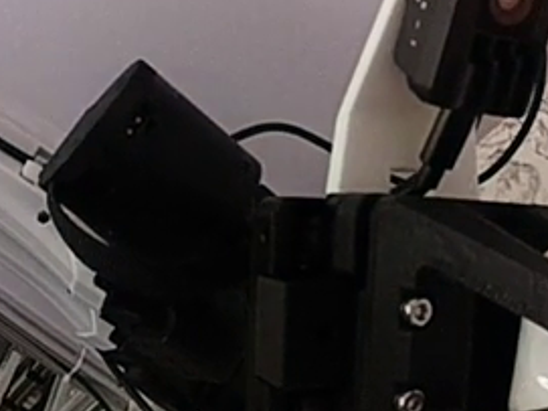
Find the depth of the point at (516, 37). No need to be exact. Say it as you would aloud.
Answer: seventeen centimetres
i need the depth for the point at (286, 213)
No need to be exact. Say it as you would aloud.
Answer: seventeen centimetres
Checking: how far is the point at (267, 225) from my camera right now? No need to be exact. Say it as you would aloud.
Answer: seventeen centimetres
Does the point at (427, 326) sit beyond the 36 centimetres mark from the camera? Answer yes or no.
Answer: no
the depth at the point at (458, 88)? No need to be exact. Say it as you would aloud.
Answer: seventeen centimetres
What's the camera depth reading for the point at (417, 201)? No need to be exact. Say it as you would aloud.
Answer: sixteen centimetres
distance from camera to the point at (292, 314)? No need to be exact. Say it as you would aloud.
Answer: seventeen centimetres
